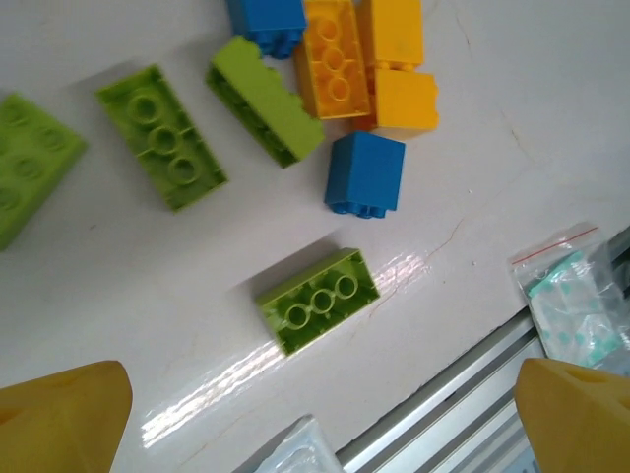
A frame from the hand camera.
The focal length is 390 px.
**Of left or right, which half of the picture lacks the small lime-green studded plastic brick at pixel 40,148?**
right

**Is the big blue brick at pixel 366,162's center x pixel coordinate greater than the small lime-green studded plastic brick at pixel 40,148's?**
yes

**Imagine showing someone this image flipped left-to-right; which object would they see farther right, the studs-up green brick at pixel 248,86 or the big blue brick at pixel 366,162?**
the studs-up green brick

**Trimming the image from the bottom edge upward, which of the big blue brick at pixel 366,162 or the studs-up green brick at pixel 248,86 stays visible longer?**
the studs-up green brick

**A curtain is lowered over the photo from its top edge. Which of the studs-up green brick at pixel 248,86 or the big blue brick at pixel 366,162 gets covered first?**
the studs-up green brick

